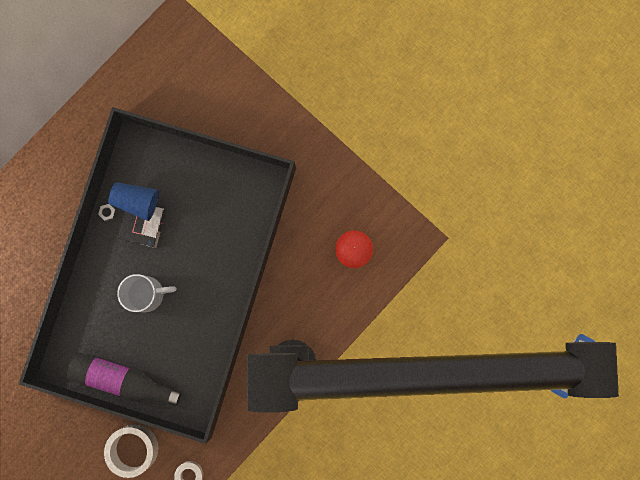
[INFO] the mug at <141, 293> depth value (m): 1.65
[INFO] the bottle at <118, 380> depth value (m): 1.58
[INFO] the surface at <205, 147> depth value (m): 1.69
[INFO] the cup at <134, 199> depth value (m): 1.58
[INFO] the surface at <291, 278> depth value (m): 1.66
